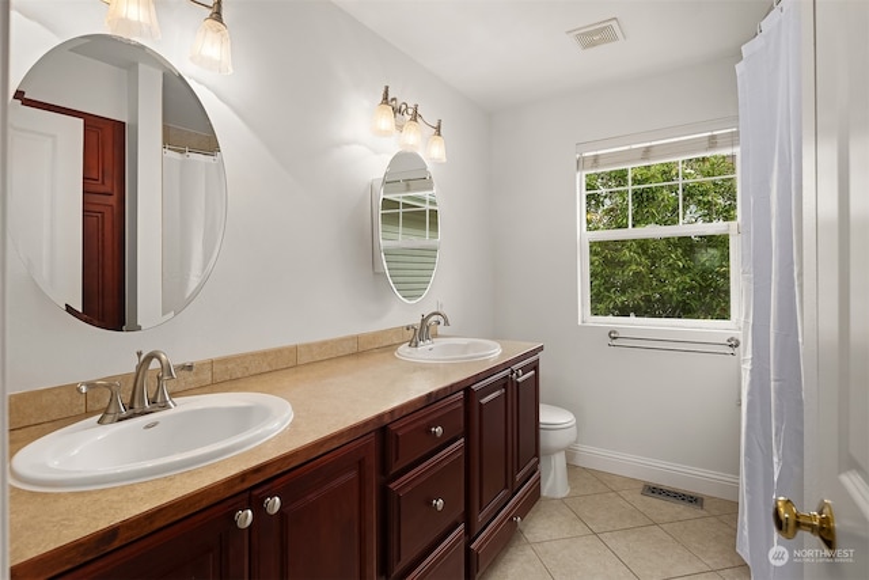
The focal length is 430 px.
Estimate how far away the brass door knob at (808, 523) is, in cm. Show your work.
Edges: (773, 523), (835, 523)
Actual size: about 8.8 cm
Size in pixels = 835 - 773 = 62 px
Depth = focal length * actual size / size in pixels = 430 * 8.8 / 62 = 61.0 cm
